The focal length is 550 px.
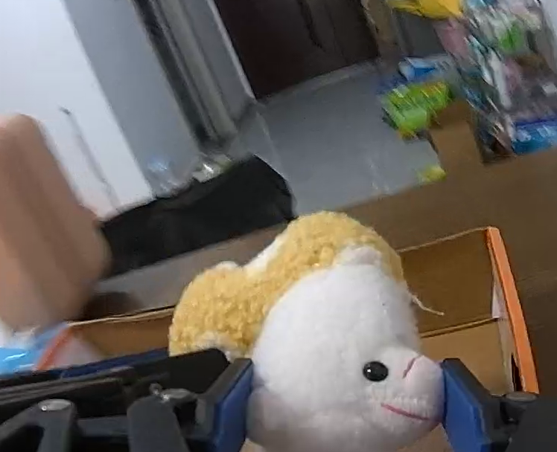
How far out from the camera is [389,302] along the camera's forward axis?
5.66 inches

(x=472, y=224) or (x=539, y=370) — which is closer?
(x=539, y=370)

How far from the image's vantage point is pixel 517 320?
0.746 ft

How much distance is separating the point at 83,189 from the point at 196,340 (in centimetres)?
296.1

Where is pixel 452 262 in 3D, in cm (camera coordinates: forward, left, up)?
(31.9, -10.3, -2.2)

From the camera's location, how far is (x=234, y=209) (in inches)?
47.65

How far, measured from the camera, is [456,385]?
114mm

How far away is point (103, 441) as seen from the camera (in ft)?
0.29

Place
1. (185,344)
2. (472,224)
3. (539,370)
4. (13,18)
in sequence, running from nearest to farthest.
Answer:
(185,344) → (539,370) → (472,224) → (13,18)

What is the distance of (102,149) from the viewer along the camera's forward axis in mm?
2845

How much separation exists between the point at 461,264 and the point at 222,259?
318mm

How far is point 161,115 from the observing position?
10.936ft

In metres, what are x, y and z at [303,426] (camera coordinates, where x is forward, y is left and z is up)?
(0.123, -0.005, -0.047)

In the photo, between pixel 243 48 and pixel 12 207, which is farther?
pixel 243 48

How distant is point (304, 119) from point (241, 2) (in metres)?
1.43

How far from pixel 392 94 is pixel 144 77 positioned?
4.867 ft

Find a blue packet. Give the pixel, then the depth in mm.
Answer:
(5, 352), 433 mm

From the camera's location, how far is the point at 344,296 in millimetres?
142
